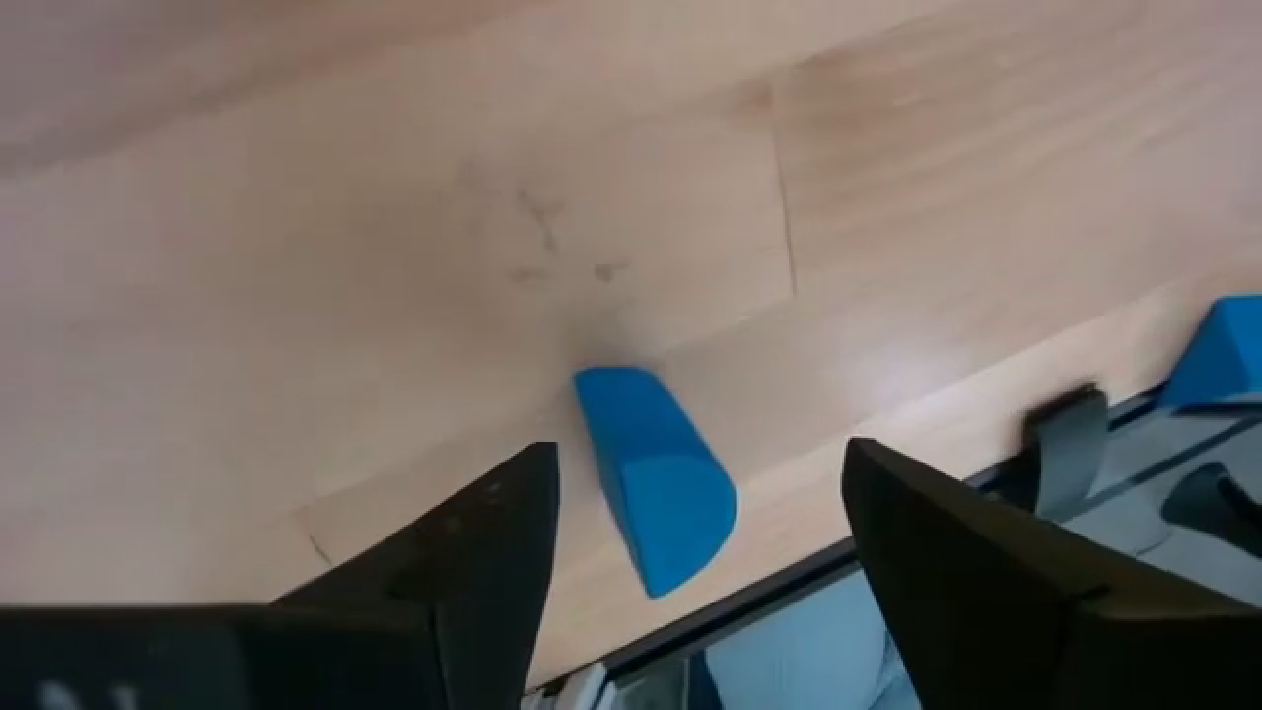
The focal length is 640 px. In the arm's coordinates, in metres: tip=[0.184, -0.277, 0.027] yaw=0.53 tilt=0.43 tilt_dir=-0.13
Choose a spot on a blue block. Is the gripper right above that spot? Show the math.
Blue block: at (657, 501)
Where the gripper would land: (675, 440)
Offset right in the picture ≈ -0.005 m
Offset up in the picture ≈ -0.010 m
Picture right, in the arm's axes = (cos(yaw), sin(yaw)) = (cos(0.53), sin(0.53)) = (0.863, 0.506)
Picture up, in the arm's axes = (-sin(yaw), cos(yaw)) = (-0.506, 0.863)
Move = offset right × picture right + offset up × picture up = -0.005 × (0.863, 0.506) + (-0.010) × (-0.506, 0.863) = (0.001, -0.011) m
Target = tip + move = (0.184, -0.277) + (0.001, -0.011) = (0.185, -0.288) m
Length of the move = √(0.001² + (-0.011)²) = 0.011 m
Lined up (within 0.02 m)? 0.011 < 0.02, so yes
